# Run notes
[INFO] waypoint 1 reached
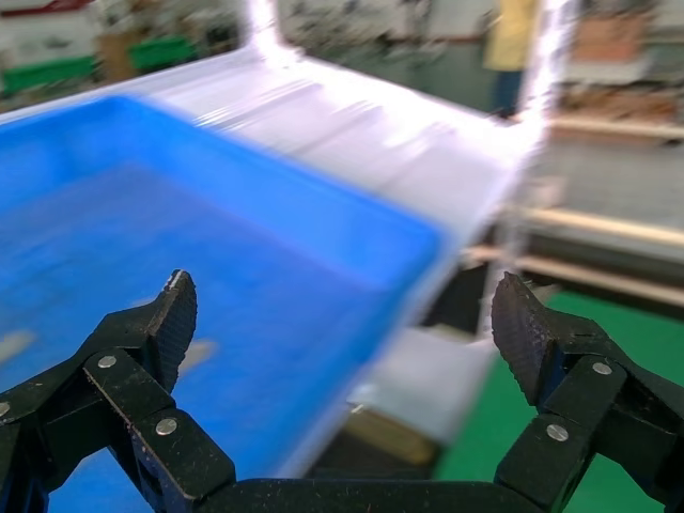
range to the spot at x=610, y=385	0.101 m.
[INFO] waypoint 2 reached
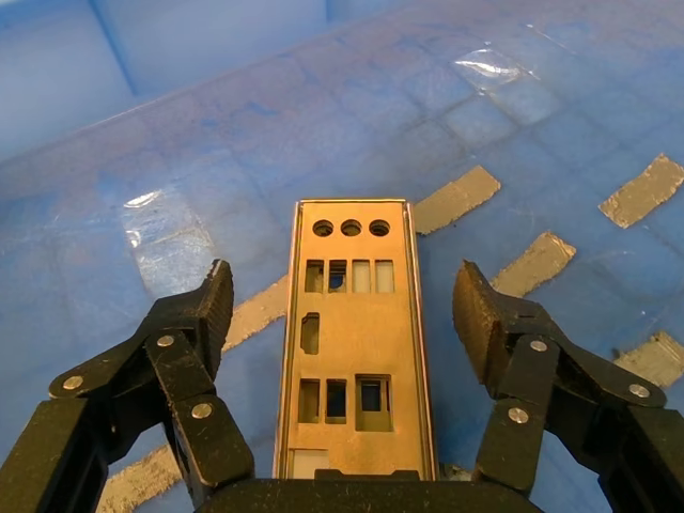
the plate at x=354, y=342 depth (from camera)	0.160 m.
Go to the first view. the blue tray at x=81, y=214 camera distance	0.398 m.
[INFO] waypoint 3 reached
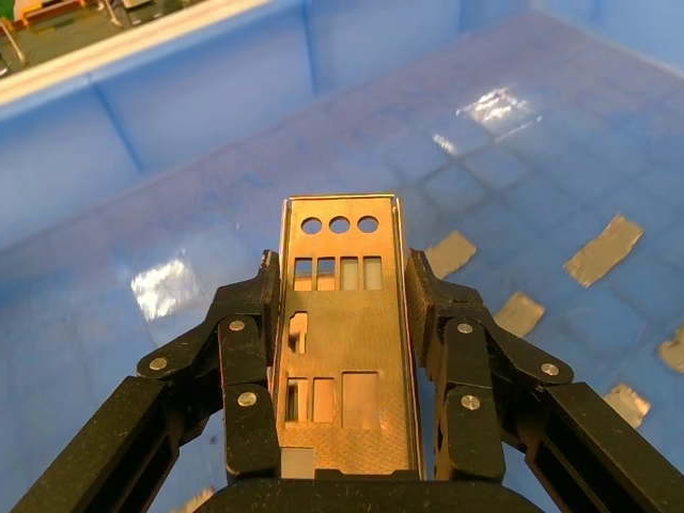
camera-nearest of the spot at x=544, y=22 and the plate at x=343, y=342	The plate at x=343, y=342.
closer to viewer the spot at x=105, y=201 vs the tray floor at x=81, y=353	The tray floor at x=81, y=353.
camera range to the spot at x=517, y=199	0.262 m.
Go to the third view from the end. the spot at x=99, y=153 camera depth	0.439 m.
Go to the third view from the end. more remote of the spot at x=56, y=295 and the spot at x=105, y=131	The spot at x=105, y=131.
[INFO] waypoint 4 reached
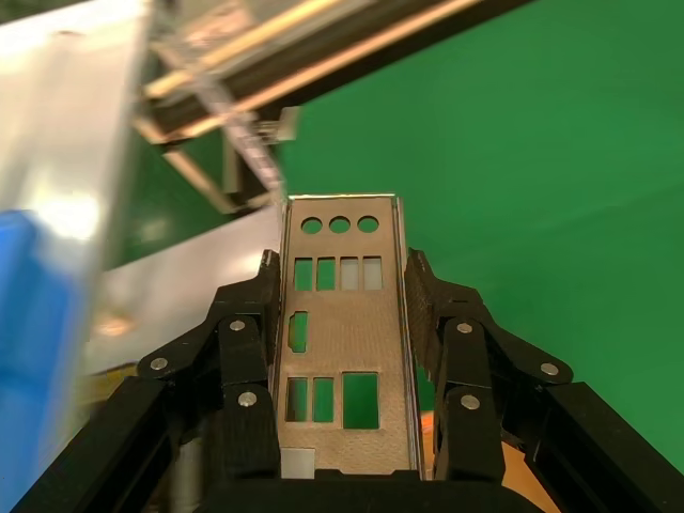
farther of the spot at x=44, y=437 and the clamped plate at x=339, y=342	The spot at x=44, y=437.
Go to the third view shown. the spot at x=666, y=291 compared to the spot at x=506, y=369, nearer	The spot at x=506, y=369.
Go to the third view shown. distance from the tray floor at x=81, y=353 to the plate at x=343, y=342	0.146 m.
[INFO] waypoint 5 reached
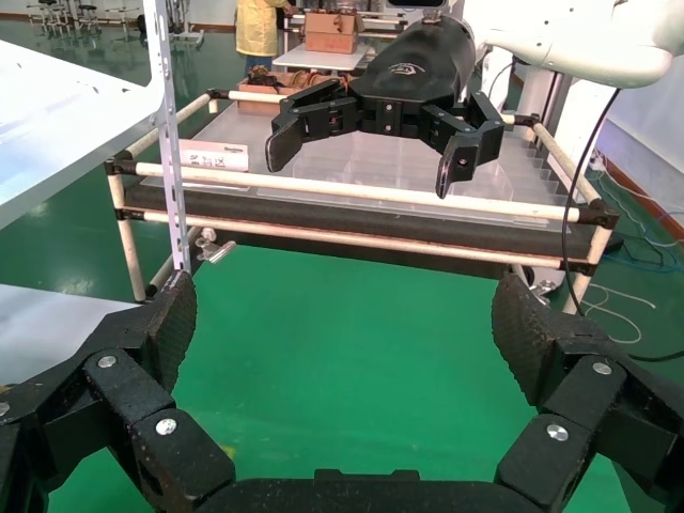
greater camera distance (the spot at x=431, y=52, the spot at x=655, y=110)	The spot at x=655, y=110.
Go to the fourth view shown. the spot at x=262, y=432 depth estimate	0.085 m.
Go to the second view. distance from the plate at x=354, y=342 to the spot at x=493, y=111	0.156 m.
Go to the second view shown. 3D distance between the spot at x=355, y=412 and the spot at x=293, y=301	0.046 m.
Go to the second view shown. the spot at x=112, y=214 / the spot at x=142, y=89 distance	0.084 m.
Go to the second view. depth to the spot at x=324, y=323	0.165 m.
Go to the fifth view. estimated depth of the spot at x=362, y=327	0.705 m.
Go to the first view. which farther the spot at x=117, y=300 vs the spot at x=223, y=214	The spot at x=223, y=214.
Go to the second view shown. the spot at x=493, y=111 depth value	0.248 m.
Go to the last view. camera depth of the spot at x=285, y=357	0.638 m.
